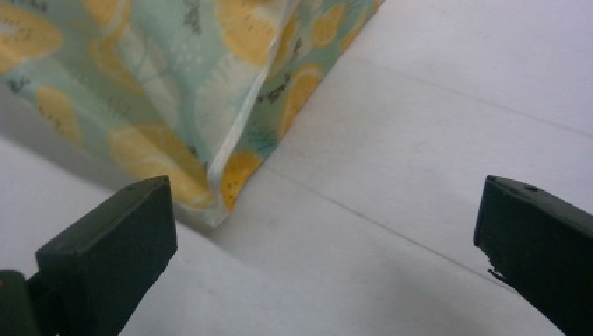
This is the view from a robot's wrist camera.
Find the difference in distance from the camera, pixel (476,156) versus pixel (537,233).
Approximately 3.0 inches
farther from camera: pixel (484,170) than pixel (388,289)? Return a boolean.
True
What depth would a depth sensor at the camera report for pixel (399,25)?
Approximately 7.7 inches
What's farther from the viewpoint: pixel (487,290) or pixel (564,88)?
Pixel (564,88)
